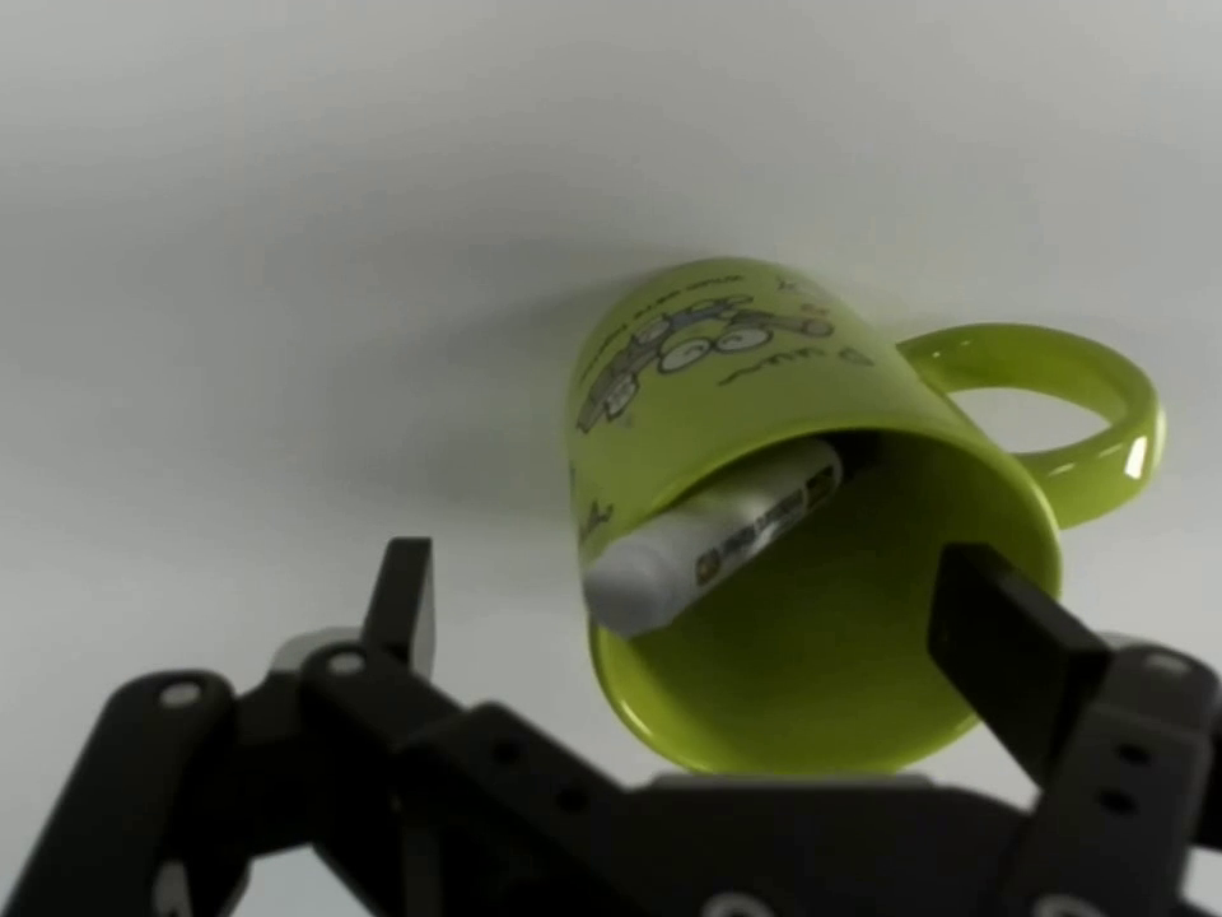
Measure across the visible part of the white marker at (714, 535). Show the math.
Physical size ≈ 1.4 cm
Opposite edges: (687, 500), (739, 567)
Size in the image = √((739 − 687)² + (567 − 500)²) = 85 px
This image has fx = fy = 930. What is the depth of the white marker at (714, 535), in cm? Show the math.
Distance = focal length × physical size / size in the image = 930 × 1.4 / 85 = 15.3 cm
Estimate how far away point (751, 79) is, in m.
0.215
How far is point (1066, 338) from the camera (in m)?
0.211
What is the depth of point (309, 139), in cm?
22.0
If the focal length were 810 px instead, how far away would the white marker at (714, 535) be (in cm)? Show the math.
Distance = focal length × physical size / size in the image = 810 × 1.4 / 85 = 13.3 cm
